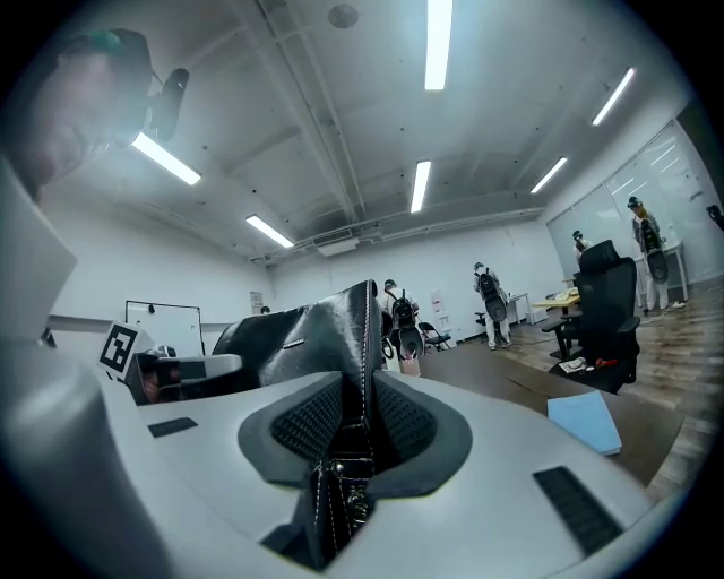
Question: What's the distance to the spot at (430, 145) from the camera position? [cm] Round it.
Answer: 243 cm

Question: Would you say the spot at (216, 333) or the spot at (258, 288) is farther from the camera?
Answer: the spot at (258, 288)

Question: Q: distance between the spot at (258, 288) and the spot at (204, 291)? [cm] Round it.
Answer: 161 cm

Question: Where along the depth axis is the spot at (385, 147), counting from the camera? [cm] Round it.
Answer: 240 cm

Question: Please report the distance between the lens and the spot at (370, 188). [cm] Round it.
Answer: 331 cm

